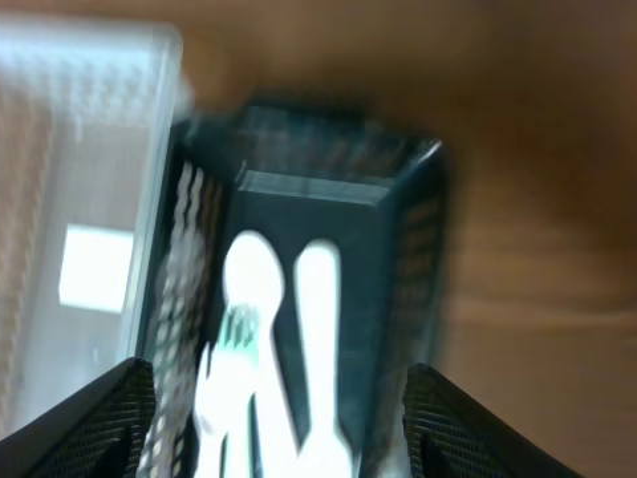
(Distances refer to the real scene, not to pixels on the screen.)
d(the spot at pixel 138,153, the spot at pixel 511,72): 23.9 cm
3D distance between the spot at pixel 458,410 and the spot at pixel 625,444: 25.0 cm
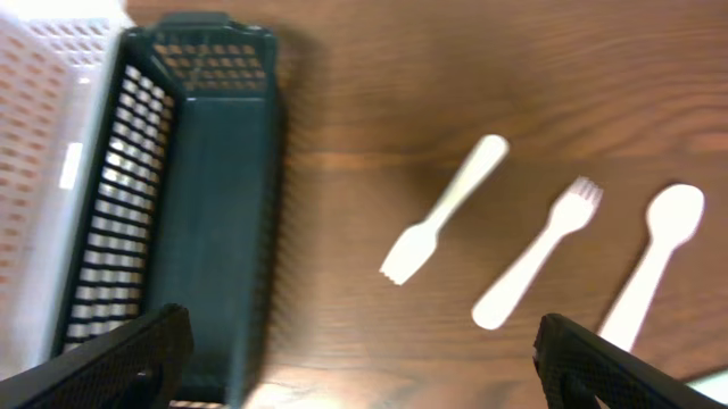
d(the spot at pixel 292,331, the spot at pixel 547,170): 26.3 cm
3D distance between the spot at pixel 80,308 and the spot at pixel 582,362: 29.5 cm
